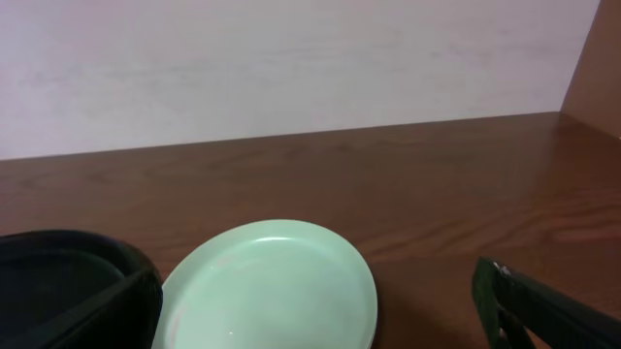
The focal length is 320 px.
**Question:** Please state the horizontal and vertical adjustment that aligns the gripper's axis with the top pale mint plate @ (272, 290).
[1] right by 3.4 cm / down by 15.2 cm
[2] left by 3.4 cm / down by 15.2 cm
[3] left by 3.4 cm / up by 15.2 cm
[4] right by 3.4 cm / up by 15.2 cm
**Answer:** [2]

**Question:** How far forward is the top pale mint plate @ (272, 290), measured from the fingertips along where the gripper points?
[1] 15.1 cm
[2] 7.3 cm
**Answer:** [1]

